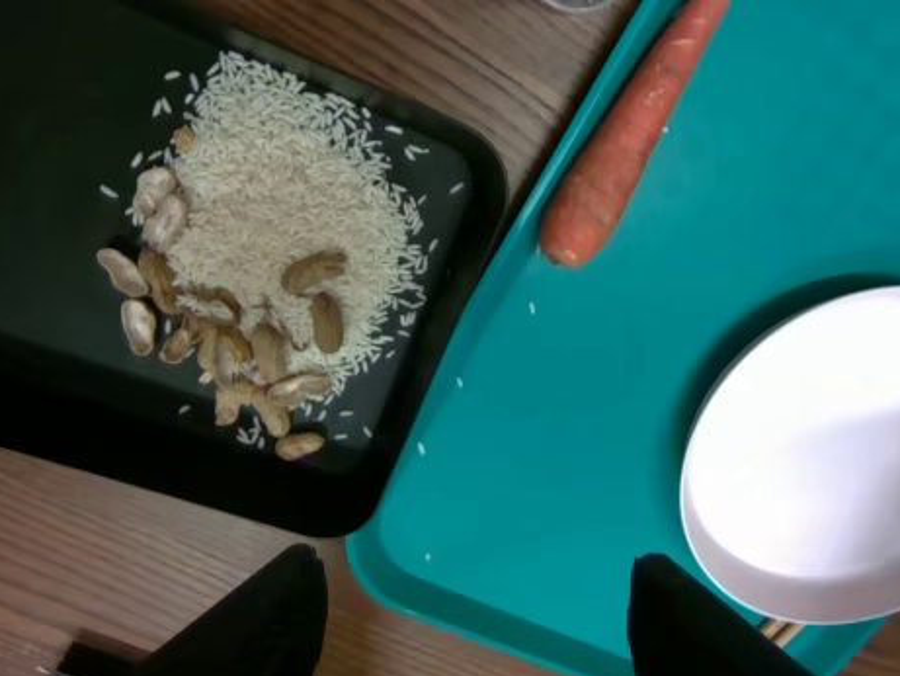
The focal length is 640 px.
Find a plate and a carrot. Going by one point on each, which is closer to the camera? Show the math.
Plate: at (871, 442), depth ≈ 33.2 cm
Carrot: at (602, 178), depth ≈ 25.2 cm
Compare the depths: 25.2 < 33.2
Closer to the camera: carrot
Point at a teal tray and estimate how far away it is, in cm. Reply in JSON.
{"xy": [879, 157], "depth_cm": 28.0}
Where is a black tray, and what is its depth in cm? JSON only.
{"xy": [6, 86], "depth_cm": 24.2}
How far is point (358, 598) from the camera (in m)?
0.34
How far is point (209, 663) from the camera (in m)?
0.06
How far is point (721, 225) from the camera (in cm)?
28.5
